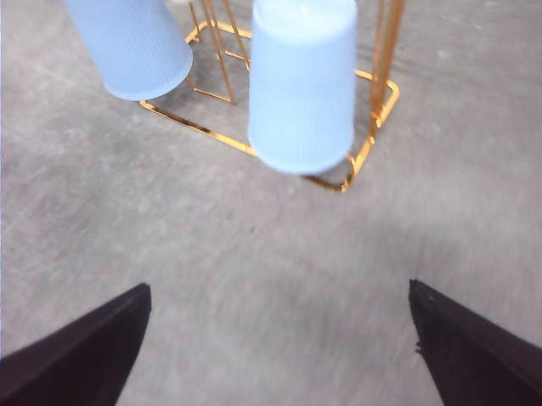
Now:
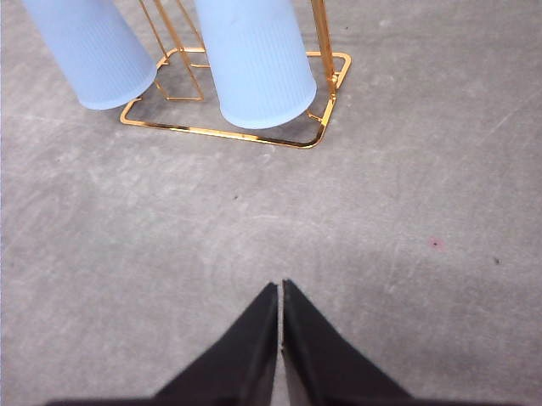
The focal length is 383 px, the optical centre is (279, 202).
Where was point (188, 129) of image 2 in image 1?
[211, 133]
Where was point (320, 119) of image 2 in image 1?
[353, 161]
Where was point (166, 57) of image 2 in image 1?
[198, 30]
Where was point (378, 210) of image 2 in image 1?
[394, 284]
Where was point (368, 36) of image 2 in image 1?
[422, 66]
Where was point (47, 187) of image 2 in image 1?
[54, 165]
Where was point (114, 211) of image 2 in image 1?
[124, 213]
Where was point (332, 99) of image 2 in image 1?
[370, 143]
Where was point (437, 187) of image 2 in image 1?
[458, 274]
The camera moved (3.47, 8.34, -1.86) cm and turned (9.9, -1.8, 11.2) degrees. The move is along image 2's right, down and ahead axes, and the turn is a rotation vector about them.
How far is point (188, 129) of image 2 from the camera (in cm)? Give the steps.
In image 1: (211, 133)
Lens distortion: small
Without the rotation = (211, 133) rotated by (-9.9, 1.8, -11.2) degrees = (219, 213)
Shift in y = 213 - 129 = 84 px
Pixels from centre = 213 - 202 = 11 px
Depth = (focal length × move down - pixels from centre × move ahead) / shift = (383 × 8.34 - 11 × (-1.86)) / 84 = (3194.22 - (-20.46)) / 84 = 3214.68 / 84 = 38.3 cm
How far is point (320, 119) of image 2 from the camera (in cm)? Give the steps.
In image 1: (353, 161)
Lens distortion: small
Without the rotation = (353, 161) rotated by (-9.9, 1.8, -11.2) degrees = (362, 212)
Shift in y = 212 - 119 = 93 px
Pixels from centre = 212 - 202 = 10 px
Depth = (focal length × move down - pixels from centre × move ahead) / shift = (383 × 8.34 - 10 × (-1.86)) / 93 = (3194.22 - (-18.6)) / 93 = 3212.82 / 93 = 34.5 cm
